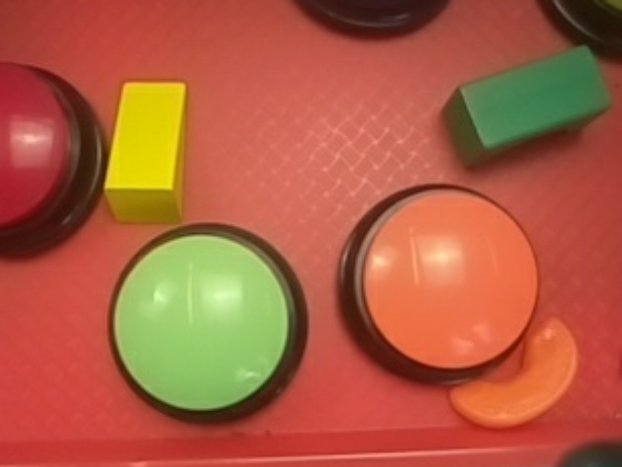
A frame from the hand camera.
[request] How much is the width of the green button (inches)?
[reply] Just about 3.2 inches.
[request] How far does the small dark green block lie from the point of view of this shot (inches)?
[reply] Somewhere near 10.8 inches.
[request] Now find how far the red tray seen at [271, 427] is from the small dark green block seen at [530, 102]. (in inches)
[reply] Roughly 7.0 inches.
